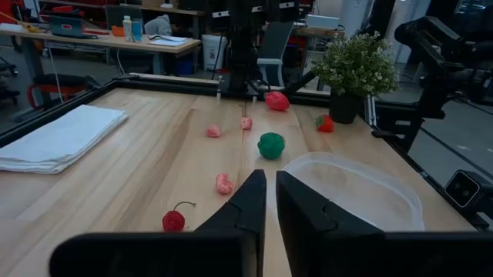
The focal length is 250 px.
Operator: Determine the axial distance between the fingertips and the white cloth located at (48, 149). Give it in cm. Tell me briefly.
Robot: 27.6 cm ahead.
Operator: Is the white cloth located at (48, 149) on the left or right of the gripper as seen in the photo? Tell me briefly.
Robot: The white cloth located at (48, 149)? left.
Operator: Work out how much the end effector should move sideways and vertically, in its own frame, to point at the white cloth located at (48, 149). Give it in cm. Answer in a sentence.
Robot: You'd move 33.6 cm to the left and 9.5 cm down.
